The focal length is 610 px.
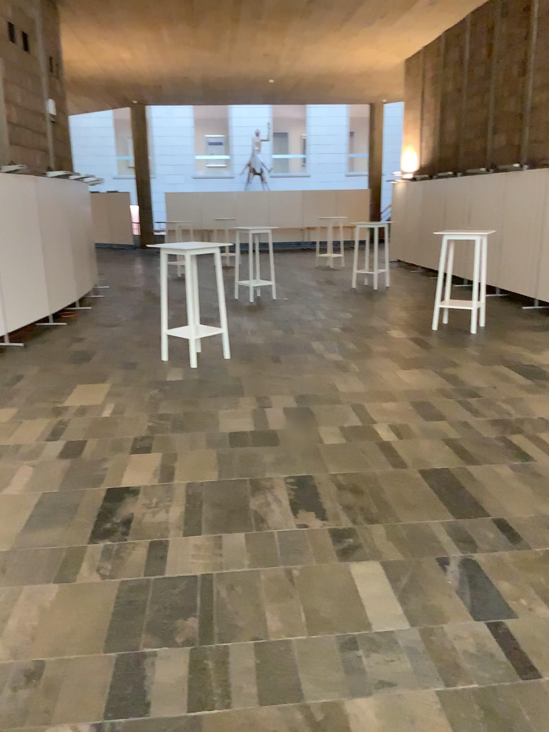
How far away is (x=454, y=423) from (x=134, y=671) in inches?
116

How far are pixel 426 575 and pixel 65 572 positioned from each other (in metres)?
1.58

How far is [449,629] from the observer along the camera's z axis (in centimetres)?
230

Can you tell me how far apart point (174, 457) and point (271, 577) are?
144 cm

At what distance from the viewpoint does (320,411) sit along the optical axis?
15.3 feet

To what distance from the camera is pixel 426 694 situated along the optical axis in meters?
1.99

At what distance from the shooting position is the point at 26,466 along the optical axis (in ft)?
12.3

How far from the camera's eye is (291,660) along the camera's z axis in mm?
2156

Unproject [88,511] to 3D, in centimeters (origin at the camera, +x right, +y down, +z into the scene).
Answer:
(-97, 81, 320)

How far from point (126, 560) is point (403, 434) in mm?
2156

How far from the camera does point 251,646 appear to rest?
2229 mm

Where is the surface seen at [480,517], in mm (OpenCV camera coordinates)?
(1052, 811, 3090)

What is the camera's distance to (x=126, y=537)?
9.68 ft

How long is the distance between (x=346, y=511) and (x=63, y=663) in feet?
5.06

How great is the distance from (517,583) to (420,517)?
62 cm

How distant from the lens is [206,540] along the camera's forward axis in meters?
2.93

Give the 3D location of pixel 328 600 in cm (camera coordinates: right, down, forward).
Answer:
(23, 99, 247)

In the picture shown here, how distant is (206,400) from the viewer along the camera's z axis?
4.93 metres
